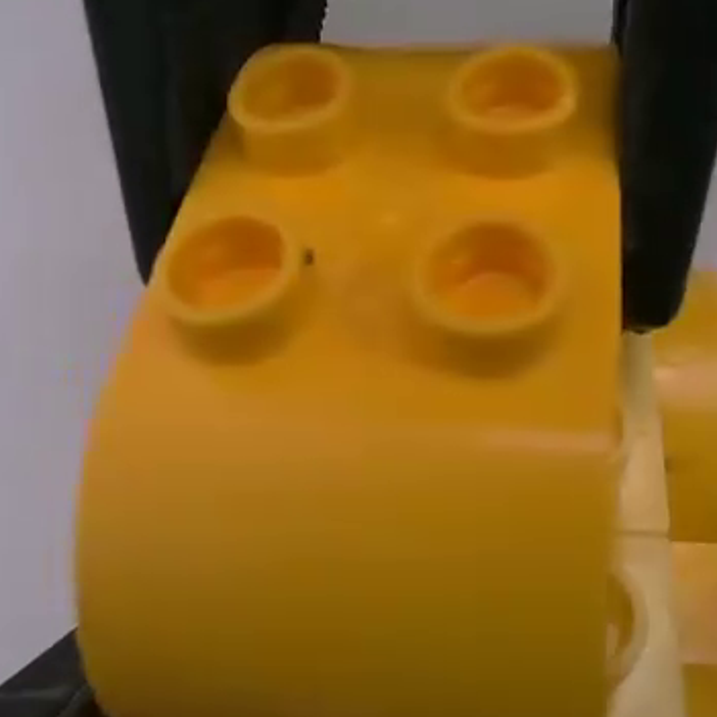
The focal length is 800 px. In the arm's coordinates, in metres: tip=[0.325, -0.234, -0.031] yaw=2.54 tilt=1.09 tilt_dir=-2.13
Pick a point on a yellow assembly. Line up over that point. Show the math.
Yellow assembly: pixel (340, 554)
Going straight down, the gripper lands at: (464, 585)
Gap right in the picture ≈ -0.002 m
Gap up in the picture ≈ -0.013 m (measured in the arm's xy plane; from this camera angle, the point appears above the landing spot)
Picture right, in the arm's axes = (cos(yaw), sin(yaw)) = (cos(2.54), sin(2.54)) = (-0.824, 0.566)
Picture up, in the arm's axes = (-sin(yaw), cos(yaw)) = (-0.566, -0.824)
Move = gap right × picture right + gap up × picture up = -0.002 × (-0.824, 0.566) + (-0.013) × (-0.566, -0.824) = (0.009, 0.010) m
New position = tip + move = (0.325, -0.234) + (0.009, 0.010) = (0.334, -0.224) m
Length of the move = √(0.009² + 0.010²) = 0.013 m
Lined up before the move (within 0.02 m)? 0.013 < 0.02, so yes
